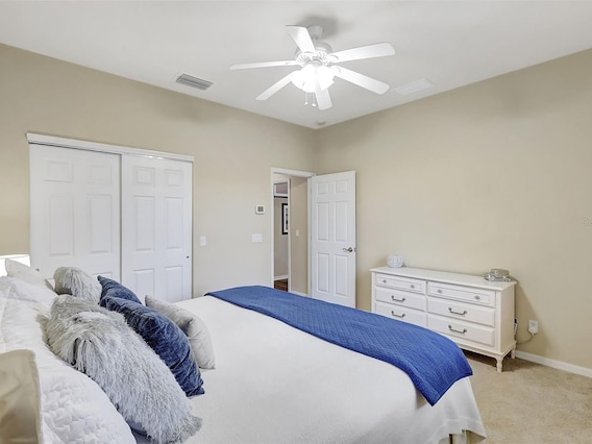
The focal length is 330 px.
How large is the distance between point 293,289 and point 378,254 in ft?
6.03

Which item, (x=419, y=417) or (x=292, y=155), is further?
(x=292, y=155)

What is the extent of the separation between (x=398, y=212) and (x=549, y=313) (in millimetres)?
1793

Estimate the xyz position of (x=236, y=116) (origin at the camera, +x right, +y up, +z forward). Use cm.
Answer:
(-78, 137, 421)

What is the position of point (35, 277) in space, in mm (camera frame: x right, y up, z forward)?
(-1504, -322, 1837)

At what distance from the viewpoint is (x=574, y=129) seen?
2953mm

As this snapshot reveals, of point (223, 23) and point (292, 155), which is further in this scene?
point (292, 155)

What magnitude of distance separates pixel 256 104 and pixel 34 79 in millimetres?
2232

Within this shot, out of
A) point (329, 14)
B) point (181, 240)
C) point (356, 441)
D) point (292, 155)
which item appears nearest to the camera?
point (356, 441)

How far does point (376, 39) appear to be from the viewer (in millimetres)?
2624

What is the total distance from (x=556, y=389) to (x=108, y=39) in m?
4.54

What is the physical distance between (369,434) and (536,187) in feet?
9.93

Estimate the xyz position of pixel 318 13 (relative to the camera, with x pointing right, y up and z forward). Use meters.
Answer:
(0.15, 1.46, 2.28)

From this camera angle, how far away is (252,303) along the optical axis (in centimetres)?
242

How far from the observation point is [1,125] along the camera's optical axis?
2.64 metres

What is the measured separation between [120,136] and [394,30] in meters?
2.71

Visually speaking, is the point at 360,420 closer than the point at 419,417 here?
Yes

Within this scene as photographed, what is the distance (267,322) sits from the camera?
6.72 feet

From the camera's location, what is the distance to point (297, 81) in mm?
2488

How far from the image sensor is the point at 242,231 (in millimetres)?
4307

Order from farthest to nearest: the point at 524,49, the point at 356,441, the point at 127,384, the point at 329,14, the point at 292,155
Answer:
the point at 292,155, the point at 524,49, the point at 329,14, the point at 356,441, the point at 127,384

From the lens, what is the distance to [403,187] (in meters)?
4.14

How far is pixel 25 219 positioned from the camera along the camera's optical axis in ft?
8.98
